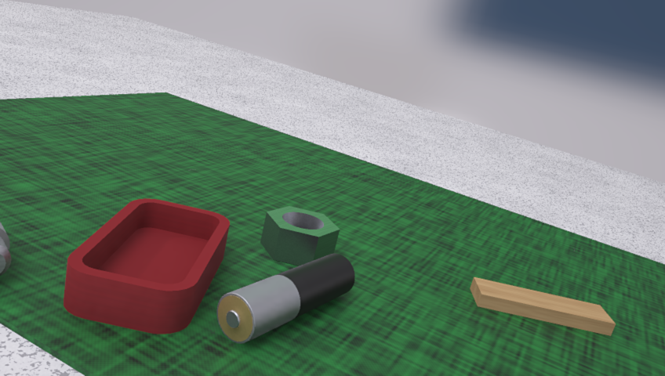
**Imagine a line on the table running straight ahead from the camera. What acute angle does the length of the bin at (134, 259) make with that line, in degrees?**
2°.

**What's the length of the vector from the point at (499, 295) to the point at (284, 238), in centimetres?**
11 cm.

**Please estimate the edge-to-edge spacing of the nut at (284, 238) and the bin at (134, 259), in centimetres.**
2 cm.

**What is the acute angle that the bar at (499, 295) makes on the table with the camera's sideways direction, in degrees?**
2°.

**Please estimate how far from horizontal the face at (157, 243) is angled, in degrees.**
0°.

